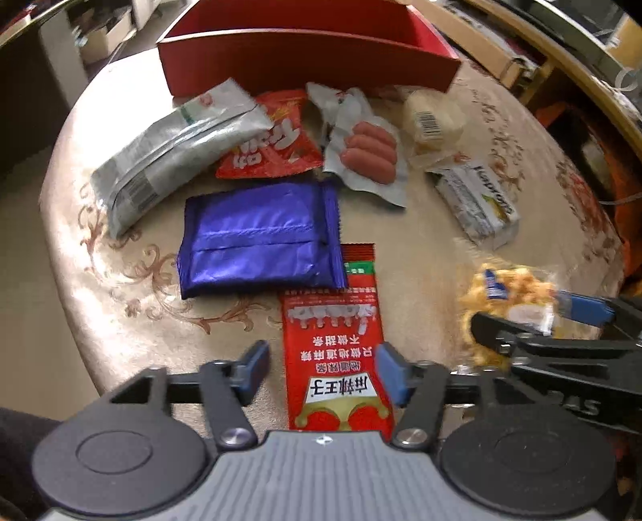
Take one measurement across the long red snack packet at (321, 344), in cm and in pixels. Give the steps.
Actual size ≈ 5.5 cm
Edges: (283, 349), (383, 338)
Size in the image = √((383 − 283)² + (349 − 338)²) = 101 px
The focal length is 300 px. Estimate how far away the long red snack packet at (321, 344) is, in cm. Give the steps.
Distance from the camera = focal length × actual size / size in the image = 300 × 5.5 / 101 = 16.3 cm
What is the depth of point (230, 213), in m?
0.175
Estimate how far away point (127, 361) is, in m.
0.145
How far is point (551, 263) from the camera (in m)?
0.221
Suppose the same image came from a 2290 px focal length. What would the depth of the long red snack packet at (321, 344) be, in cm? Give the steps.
Distance from the camera = focal length × actual size / size in the image = 2290 × 5.5 / 101 = 124.7 cm
